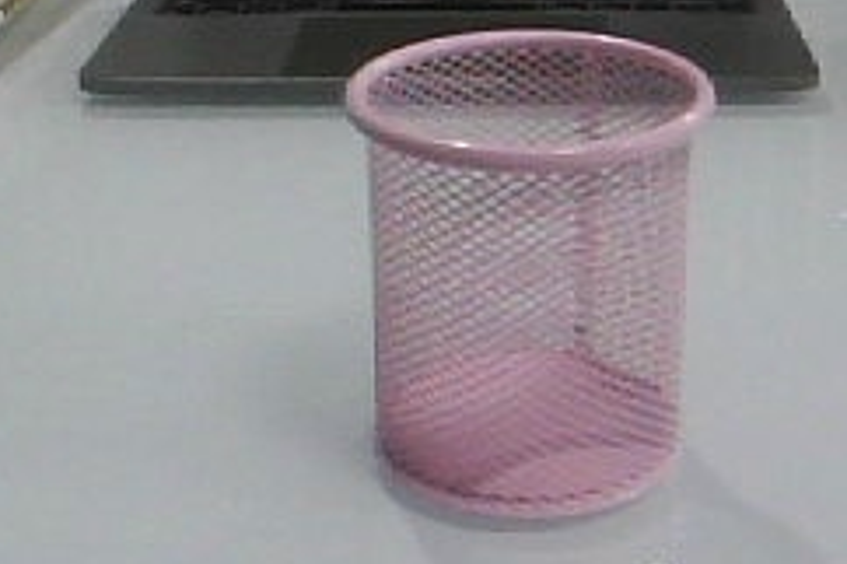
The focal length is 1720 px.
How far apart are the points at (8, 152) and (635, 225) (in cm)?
34.8
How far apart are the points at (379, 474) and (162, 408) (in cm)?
7.6
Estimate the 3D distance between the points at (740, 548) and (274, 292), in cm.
19.5
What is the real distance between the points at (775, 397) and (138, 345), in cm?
18.8
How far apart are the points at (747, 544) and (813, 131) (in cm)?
29.3
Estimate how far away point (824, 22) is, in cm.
80.7
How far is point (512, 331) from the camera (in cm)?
39.9
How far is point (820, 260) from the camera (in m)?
0.563
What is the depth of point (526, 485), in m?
0.418
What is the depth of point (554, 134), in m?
0.463
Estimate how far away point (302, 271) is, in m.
0.562
